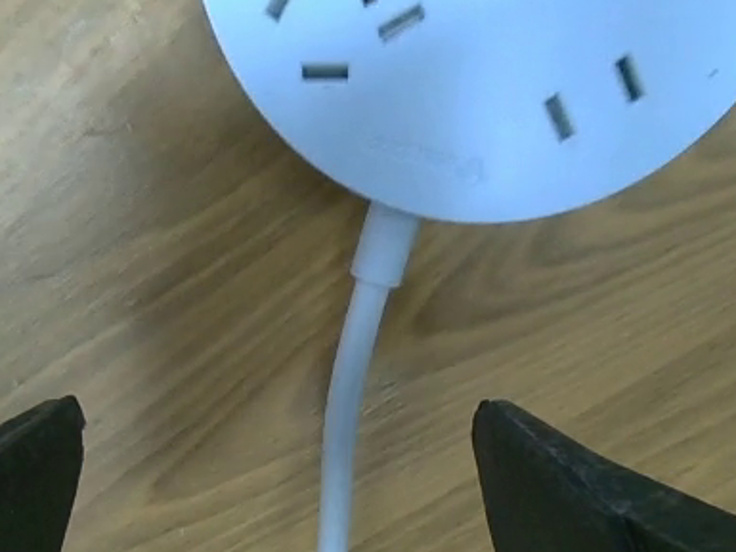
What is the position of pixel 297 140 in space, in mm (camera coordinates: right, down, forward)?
(-12, -23, 128)

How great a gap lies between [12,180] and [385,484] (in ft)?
0.371

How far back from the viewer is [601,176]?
0.443 feet

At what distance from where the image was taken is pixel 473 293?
0.172 metres

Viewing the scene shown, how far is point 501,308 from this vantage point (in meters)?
0.174

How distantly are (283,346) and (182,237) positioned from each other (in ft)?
0.112

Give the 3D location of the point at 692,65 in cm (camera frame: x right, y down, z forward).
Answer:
(5.3, -3.4, 13.0)

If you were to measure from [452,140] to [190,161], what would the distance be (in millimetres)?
57

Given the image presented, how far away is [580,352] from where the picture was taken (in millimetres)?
180

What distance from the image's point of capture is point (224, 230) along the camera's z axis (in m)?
0.161

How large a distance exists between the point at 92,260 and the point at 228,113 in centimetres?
4.4

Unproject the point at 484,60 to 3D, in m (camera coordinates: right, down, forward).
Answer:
(0.019, -0.035, 0.126)

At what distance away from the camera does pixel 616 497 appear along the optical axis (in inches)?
3.62

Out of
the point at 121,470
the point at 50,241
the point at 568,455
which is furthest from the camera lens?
the point at 121,470

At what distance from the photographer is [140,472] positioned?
18.0 centimetres

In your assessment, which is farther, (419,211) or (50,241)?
(50,241)

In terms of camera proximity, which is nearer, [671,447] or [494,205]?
[494,205]

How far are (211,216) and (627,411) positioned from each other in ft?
0.364

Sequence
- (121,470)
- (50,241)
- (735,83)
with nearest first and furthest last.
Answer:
(735,83) < (50,241) < (121,470)

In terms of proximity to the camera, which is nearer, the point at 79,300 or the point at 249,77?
the point at 249,77

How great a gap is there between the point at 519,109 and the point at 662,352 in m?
0.082

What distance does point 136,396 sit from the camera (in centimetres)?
17.3

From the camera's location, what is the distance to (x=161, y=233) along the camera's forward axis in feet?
0.526
